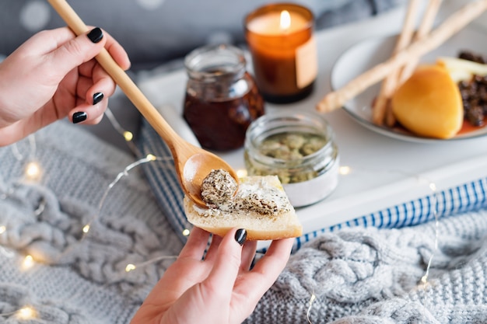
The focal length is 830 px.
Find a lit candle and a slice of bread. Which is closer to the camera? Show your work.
Lit candle: pixel (282, 51), depth ≈ 83.3 cm
Slice of bread: pixel (250, 211), depth ≈ 63.8 cm
Compare the depths: 63.8 < 83.3
Closer: slice of bread
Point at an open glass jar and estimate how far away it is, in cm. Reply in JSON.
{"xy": [220, 96], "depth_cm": 78.0}
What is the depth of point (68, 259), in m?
0.755
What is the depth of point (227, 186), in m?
0.636
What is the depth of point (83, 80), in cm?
74.3
